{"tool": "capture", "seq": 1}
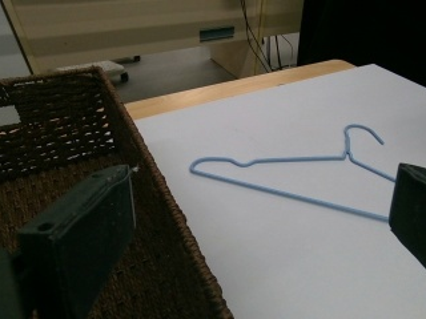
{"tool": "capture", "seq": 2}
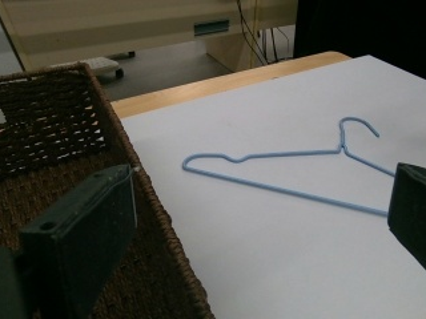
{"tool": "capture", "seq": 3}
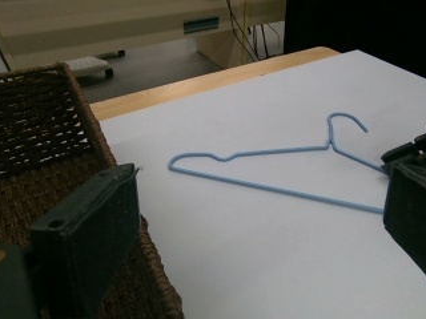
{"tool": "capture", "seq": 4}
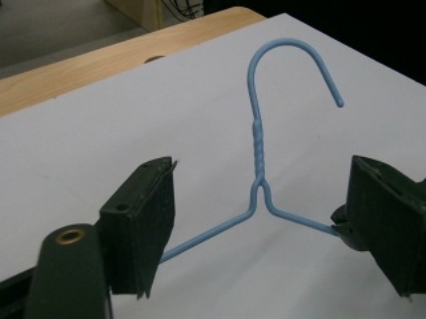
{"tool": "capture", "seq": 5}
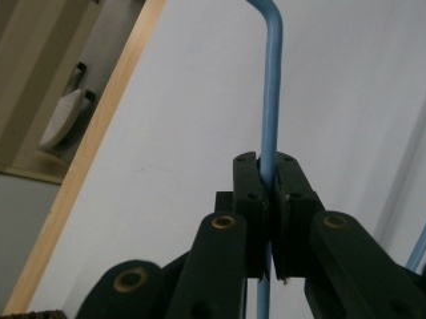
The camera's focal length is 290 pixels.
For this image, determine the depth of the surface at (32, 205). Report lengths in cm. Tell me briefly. Around 124.9 centimetres.
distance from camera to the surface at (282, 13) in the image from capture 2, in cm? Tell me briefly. Roughly 163.7 centimetres from the viewpoint.
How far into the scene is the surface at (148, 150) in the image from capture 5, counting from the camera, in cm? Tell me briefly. Maybe 29.5 centimetres.
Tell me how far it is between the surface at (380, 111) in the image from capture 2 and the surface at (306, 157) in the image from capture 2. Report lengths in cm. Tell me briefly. roughly 19.7 centimetres
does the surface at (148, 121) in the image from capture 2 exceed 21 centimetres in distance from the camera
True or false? True
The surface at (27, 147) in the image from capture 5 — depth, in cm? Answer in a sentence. It's about 123.0 centimetres away.
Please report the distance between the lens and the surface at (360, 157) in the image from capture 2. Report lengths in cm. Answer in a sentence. Its depth is about 38.4 centimetres.
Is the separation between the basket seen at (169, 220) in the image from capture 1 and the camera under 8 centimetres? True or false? False
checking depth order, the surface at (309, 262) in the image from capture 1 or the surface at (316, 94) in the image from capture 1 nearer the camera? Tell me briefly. the surface at (309, 262) in the image from capture 1
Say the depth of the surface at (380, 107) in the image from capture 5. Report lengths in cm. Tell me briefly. About 16.7 centimetres.
